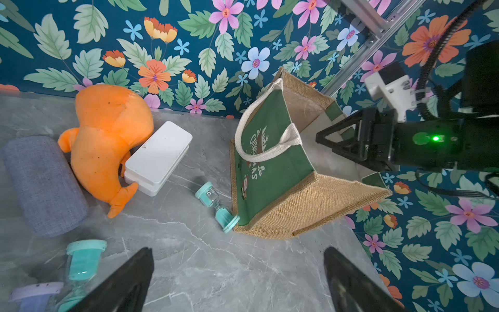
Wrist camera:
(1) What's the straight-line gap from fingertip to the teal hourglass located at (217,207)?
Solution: 0.286 m
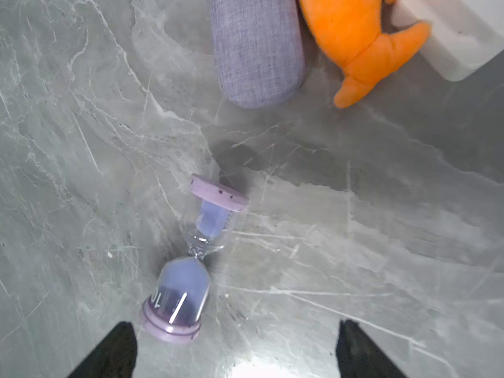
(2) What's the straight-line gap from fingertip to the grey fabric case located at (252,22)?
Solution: 0.171 m
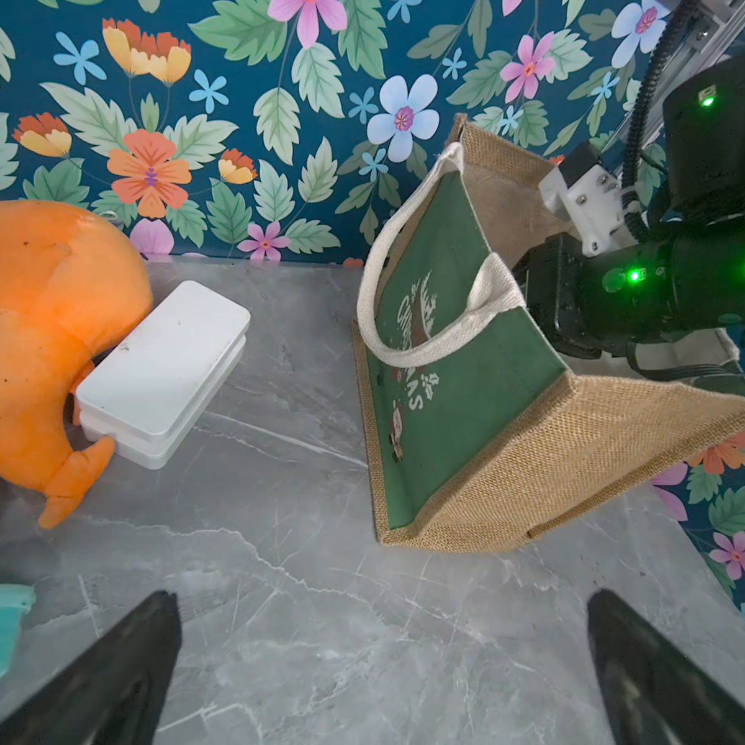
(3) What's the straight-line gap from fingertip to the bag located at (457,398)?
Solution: 0.190 m
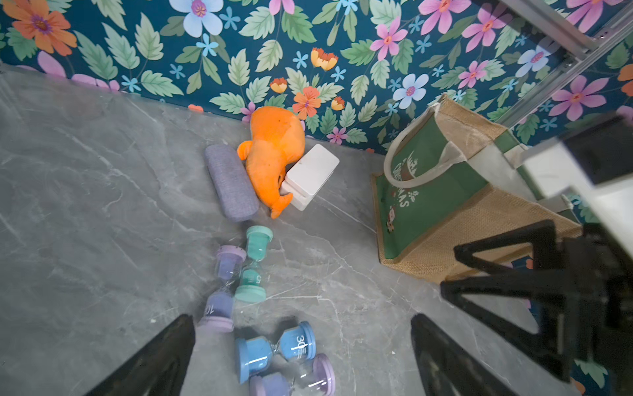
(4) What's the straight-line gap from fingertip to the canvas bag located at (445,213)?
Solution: 0.337 m
